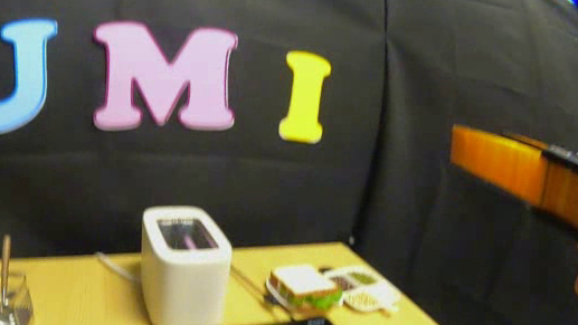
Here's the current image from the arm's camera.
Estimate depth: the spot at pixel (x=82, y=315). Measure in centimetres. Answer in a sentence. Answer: The camera depth at the spot at pixel (x=82, y=315) is 50.3 centimeters.
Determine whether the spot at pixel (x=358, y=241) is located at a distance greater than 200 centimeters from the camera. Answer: No.
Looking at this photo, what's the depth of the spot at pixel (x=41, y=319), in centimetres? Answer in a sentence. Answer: Along the camera's viewing axis, the spot at pixel (x=41, y=319) is 45.3 centimeters out.
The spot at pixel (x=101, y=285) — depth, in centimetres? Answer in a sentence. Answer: The spot at pixel (x=101, y=285) lies at roughly 63.2 centimeters from the camera.
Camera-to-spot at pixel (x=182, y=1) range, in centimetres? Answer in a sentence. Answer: The distance between the lens and the spot at pixel (x=182, y=1) is 80.5 centimeters.
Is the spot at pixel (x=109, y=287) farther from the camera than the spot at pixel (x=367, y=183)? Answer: No.
